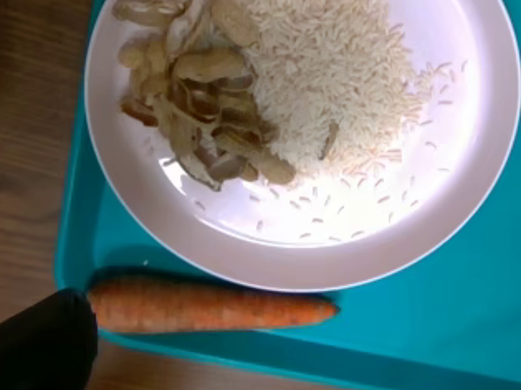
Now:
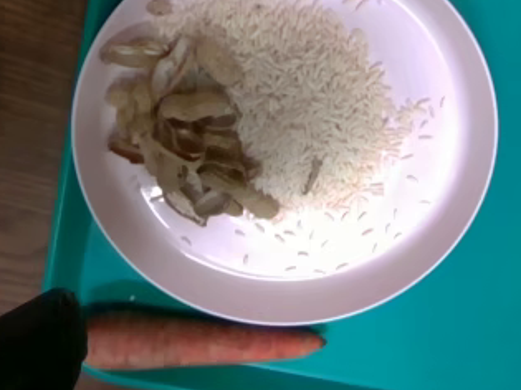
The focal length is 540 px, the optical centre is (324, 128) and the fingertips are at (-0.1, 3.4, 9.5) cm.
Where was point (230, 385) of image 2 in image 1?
[243, 351]
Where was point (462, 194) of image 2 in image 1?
[481, 162]
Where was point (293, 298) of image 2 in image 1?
[307, 265]
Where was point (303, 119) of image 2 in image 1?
[321, 82]
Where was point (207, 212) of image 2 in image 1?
[222, 176]
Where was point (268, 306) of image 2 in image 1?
[282, 273]
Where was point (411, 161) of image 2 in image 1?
[430, 127]
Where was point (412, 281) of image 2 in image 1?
[427, 251]
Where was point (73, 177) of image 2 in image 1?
[86, 140]
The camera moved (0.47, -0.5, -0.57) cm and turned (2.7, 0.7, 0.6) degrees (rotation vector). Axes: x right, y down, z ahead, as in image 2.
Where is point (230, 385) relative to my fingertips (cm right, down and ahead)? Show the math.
Match in image 1: (243, 351)
Lens distortion: small
With the camera's turn undone = (243, 351) rotated by (-2.7, -0.7, -0.6) degrees = (237, 383)
Disparity in x = 237 − 230 = 7 px, too small to triangulate
Depth by eye ≈ 29.9 cm
Right of the camera ≈ -5.2 cm
Down from the camera ≈ 14.4 cm
Offset = (right, down, depth) − fingertips = (-5.2, 14.4, 29.9) − (-0.1, 3.4, 9.5) = (-5.1, 11.0, 20.4) cm
Between the fingers? no
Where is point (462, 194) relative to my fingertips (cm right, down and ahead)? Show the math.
Match in image 1: (481, 162)
Lens distortion: small
With the camera's turn undone = (481, 162) rotated by (-2.7, -0.7, -0.6) degrees = (475, 186)
Disparity in x = 475 − 462 = 13 px
Pixels from centre = 475 − 324 = 151 px
Depth = (focal length × move right − pixels from centre × move ahead) ÷ disparity = (540 × 0.47 − 151 × (-0.57)) ÷ 13 = (253.8 − (-86.07)) ÷ 13 = 339.87 ÷ 13 = 26.1 cm
Right of the camera = (x − centre x) × depth ÷ focal length = (462 − 324) × 26.1 ÷ 540 = 6.7 cm
Down from the camera = (y − centre y) × depth ÷ focal length = (194 − 128) × 26.1 ÷ 540 = 3.2 cm
Offset = (right, down, depth) − fingertips = (6.7, 3.2, 26.1) − (-0.1, 3.4, 9.5) = (6.8, -0.2, 16.6) cm
Between the fingers? no
